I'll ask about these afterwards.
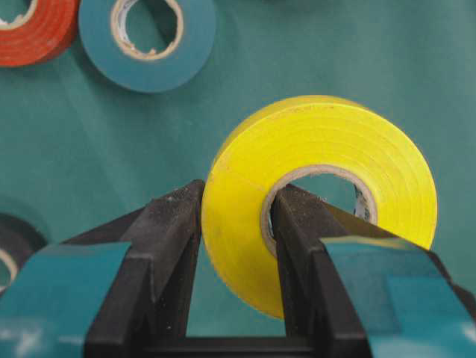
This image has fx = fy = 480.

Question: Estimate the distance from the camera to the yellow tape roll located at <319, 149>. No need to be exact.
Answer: 13 cm.

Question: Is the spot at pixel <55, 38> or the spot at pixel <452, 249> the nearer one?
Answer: The spot at pixel <55, 38>.

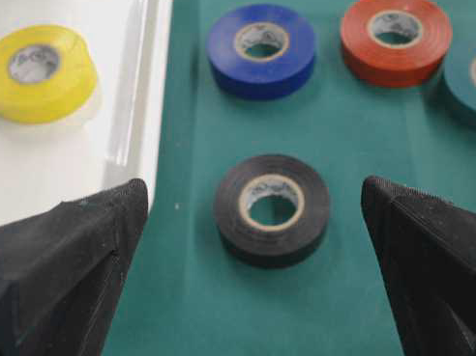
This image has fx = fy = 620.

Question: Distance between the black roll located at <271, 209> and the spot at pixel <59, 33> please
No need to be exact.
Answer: 19 cm.

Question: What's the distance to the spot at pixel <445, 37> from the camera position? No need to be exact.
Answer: 41 cm.

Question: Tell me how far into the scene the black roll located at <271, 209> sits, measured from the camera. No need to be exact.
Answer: 37 cm.

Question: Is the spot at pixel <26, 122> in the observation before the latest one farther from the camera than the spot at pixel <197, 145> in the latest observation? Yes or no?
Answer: No.

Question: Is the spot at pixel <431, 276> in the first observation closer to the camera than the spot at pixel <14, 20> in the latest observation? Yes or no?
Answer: Yes.

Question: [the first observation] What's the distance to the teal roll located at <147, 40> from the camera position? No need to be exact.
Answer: 26 cm.

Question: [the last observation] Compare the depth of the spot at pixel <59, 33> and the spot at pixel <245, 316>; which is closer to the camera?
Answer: The spot at pixel <245, 316>.

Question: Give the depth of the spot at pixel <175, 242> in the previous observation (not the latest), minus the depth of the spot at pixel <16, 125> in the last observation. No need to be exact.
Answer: -31 cm.

